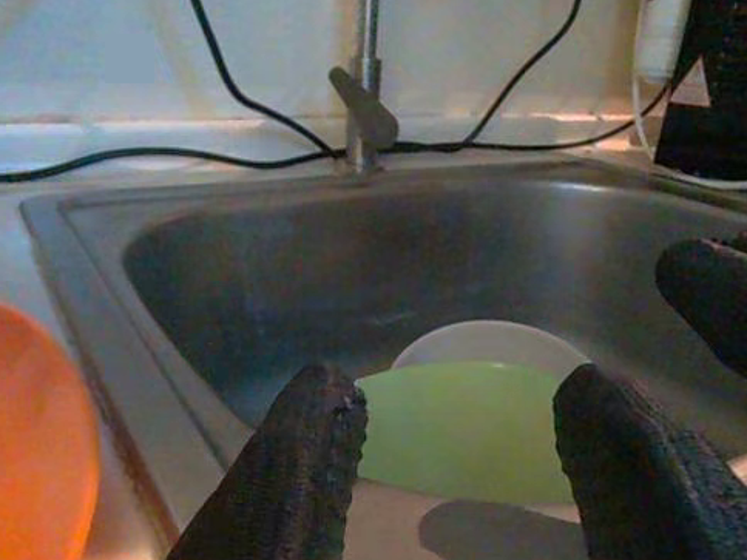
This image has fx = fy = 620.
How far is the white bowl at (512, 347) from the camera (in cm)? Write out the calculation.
Physical size: about 12.6 cm
Edge pixels: (414, 342), (577, 351)
Size in pixels = sqrt((577 - 414)^2 + (351 - 342)^2) = 163 px
Depth = focal length * physical size / size in pixels = 620 * 12.6 / 163 = 47.9 cm
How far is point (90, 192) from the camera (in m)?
0.414
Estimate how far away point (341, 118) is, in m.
0.545
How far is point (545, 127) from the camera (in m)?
0.705
